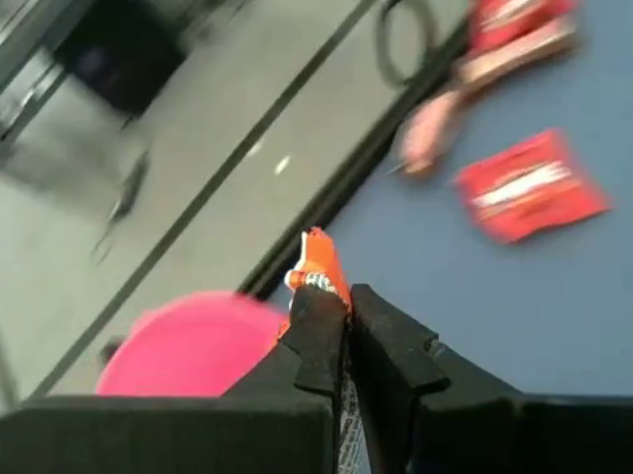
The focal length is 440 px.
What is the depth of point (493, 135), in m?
0.346
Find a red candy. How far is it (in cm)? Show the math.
Location: (530, 193)
Endpoints: (473, 216), (579, 168)
Span in the image = sqrt((579 - 473)**2 + (216 - 168)**2) = 116 px
True span ~ 8.1 cm
Depth = focal length * true span / span in the image = 440 * 8.1 / 116 = 30.7 cm
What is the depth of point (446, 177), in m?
0.349
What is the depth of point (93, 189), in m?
2.103
